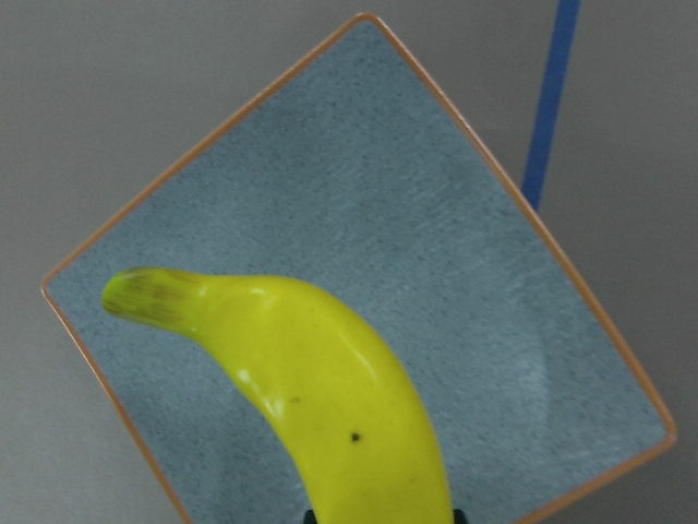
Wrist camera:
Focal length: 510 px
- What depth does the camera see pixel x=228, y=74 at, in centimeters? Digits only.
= 29.2
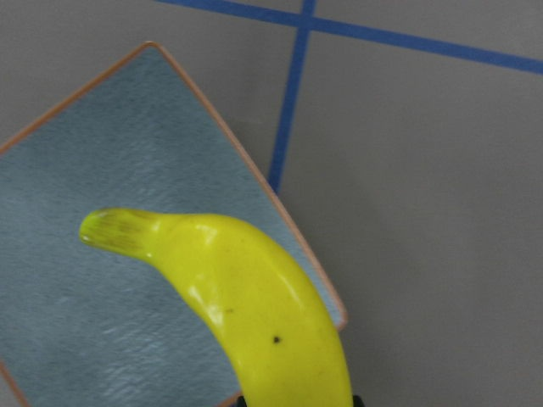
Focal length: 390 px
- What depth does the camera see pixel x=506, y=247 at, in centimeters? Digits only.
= 29.2
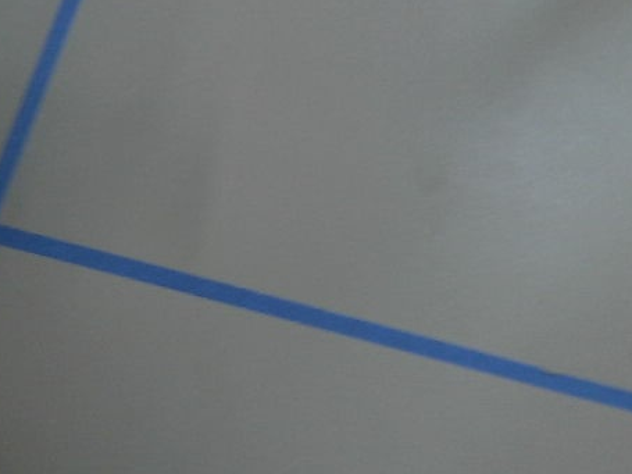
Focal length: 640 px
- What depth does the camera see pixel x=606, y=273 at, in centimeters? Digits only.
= 35.9
